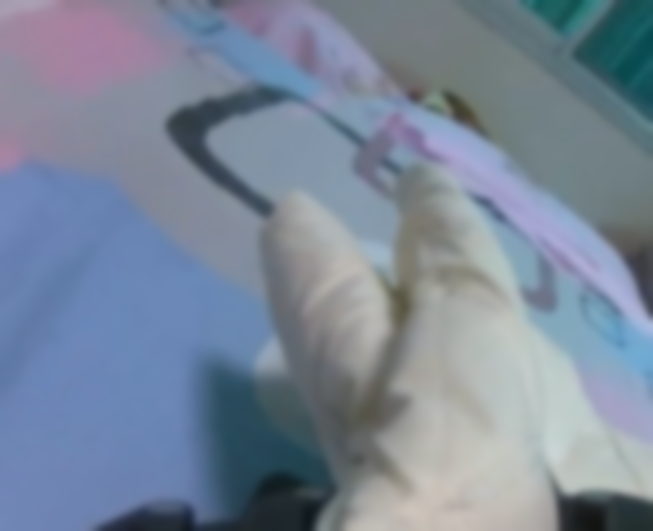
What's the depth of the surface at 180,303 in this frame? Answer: ~33.8 cm
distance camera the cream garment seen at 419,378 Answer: ~10.5 cm
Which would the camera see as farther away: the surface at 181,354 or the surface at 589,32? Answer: the surface at 589,32
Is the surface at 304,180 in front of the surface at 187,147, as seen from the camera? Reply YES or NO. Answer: NO
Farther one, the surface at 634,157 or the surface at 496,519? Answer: the surface at 634,157
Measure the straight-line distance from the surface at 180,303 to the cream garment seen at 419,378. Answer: ~25.0 cm
